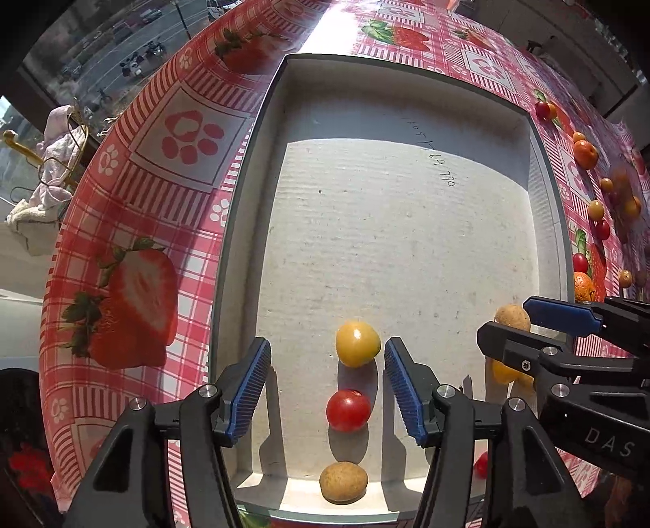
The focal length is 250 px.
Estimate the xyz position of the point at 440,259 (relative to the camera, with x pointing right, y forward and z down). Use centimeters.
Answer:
(6.6, 13.6, -1.1)

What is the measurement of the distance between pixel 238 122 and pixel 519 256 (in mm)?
225

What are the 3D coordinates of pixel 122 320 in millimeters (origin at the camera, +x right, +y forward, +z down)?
(-126, 115, 26)

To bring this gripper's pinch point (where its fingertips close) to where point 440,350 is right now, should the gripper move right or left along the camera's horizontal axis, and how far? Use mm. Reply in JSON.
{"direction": "right", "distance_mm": 65}

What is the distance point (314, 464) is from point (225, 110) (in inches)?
9.76

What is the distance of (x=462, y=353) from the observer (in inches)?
5.04

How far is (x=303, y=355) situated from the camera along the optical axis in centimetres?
12.7

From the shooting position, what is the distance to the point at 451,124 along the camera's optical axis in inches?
6.03

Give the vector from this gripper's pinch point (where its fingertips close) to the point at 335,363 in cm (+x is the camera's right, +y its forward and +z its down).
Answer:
(0.5, -0.4, 1.0)

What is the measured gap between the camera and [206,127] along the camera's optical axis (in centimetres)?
14.1

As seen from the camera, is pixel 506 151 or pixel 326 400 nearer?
pixel 326 400

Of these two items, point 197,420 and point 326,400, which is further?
point 326,400

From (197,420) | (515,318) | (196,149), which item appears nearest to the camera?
(197,420)

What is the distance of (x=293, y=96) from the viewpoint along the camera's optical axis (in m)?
0.151

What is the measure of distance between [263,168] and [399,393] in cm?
13.7

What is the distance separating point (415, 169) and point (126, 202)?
0.184 meters

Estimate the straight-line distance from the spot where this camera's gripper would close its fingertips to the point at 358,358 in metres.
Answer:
0.024

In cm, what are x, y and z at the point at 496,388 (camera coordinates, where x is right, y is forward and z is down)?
(11.1, 12.5, 7.3)

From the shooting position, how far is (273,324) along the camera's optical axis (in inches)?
5.09

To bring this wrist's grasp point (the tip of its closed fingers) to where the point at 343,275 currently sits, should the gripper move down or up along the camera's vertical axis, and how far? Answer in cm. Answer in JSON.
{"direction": "up", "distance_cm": 3.6}

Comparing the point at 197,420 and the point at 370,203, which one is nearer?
the point at 197,420

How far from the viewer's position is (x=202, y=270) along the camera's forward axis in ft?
0.445

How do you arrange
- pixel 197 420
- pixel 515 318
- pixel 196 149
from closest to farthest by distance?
pixel 197 420, pixel 515 318, pixel 196 149

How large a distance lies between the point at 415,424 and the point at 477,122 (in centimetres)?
22.3

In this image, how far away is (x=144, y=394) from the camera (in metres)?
0.118

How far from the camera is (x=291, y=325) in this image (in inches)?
5.09

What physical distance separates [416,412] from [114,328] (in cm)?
16.5
